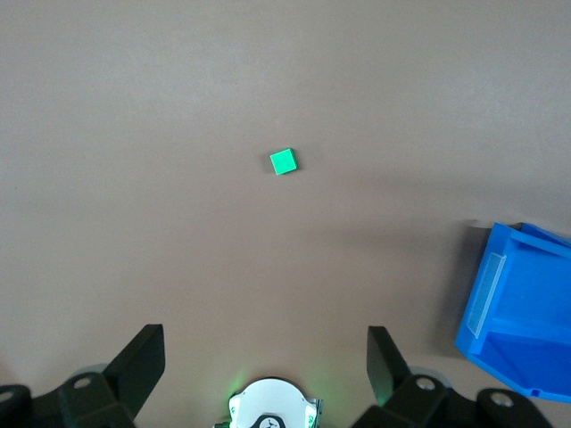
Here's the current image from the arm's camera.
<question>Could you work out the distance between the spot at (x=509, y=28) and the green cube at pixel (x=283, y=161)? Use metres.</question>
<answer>0.398</answer>
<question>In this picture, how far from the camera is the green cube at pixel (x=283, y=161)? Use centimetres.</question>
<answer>57.6</answer>
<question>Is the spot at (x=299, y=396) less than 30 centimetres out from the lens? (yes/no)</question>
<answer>no</answer>
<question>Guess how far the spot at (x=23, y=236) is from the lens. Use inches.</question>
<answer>26.0</answer>
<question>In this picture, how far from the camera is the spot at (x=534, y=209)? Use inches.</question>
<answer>22.8</answer>
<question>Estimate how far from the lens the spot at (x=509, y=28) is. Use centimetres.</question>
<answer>51.9</answer>
